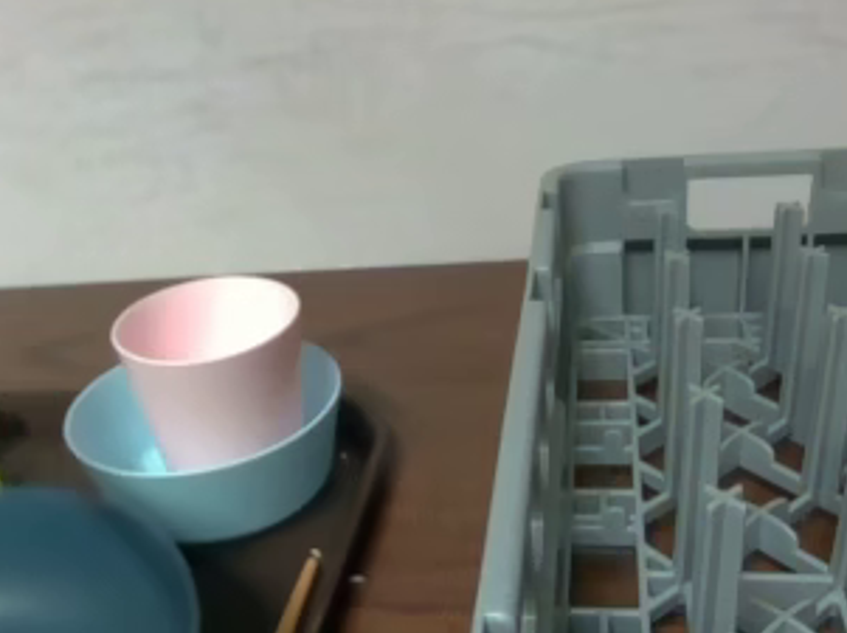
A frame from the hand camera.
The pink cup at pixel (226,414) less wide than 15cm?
Yes.
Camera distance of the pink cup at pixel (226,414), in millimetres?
Its depth is about 355mm.
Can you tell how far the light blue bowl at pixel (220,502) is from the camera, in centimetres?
About 36.0cm from the camera.
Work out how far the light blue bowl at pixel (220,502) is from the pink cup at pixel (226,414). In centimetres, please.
Close to 3.5cm.
